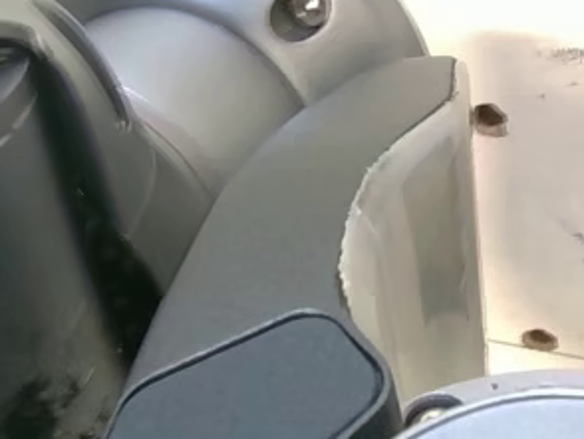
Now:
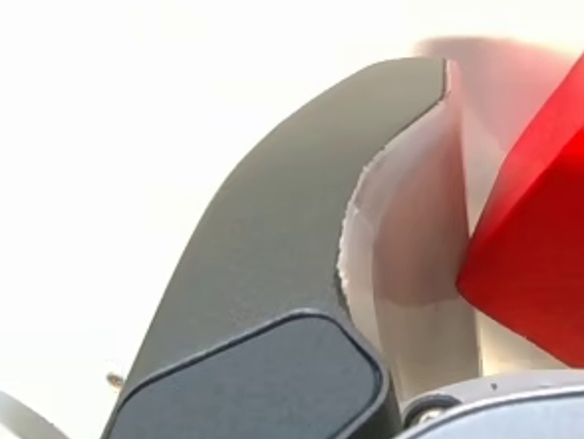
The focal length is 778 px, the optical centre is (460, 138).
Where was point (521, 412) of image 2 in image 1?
on the gripper
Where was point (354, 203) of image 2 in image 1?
moved
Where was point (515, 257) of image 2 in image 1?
moved
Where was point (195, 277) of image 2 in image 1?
on the gripper
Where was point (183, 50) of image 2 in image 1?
out of view
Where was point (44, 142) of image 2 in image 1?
out of view
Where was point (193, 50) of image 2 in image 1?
out of view
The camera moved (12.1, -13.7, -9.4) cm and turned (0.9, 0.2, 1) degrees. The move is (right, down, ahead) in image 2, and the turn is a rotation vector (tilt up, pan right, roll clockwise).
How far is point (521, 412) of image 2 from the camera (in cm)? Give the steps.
In image 1: it moves with the camera, so can't triangulate
Estimated depth ~ 5.9 cm
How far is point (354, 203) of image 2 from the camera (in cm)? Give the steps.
In image 1: it moved, so can't triangulate
Estimated depth ~ 8.5 cm
